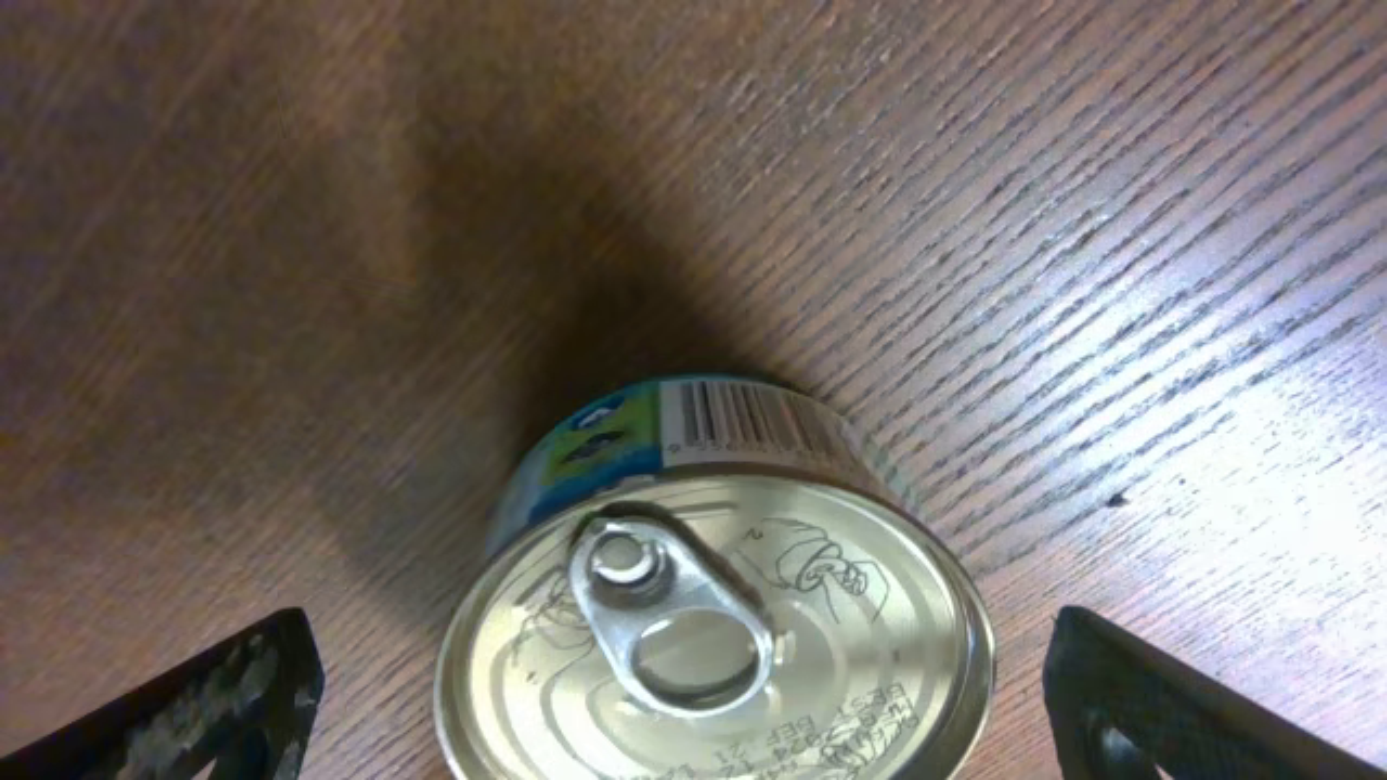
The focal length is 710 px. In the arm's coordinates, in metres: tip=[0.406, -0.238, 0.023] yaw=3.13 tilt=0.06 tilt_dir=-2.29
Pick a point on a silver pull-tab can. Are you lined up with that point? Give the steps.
Silver pull-tab can: pixel (716, 629)
Going straight down, the gripper lands at: (685, 645)
Error right in the picture ≈ 0.004 m
Error up in the picture ≈ 0.003 m
Picture right, in the arm's axes = (cos(yaw), sin(yaw)) = (cos(3.13), sin(3.13)) = (-1.000, 0.012)
Picture up, in the arm's axes = (-sin(yaw), cos(yaw)) = (-0.012, -1.000)
Move = error right * picture right + error up * picture up = 0.004 * (-1.000, 0.012) + 0.003 * (-0.012, -1.000) = (-0.004, -0.003) m
Goal = tip + move = (0.406, -0.238) + (-0.004, -0.003) = (0.402, -0.241) m
Length of the move = sqrt((-0.004)^2 + (-0.003)^2) = 0.005 m
Lined up (within 0.02 m)? 0.005 < 0.02, so yes
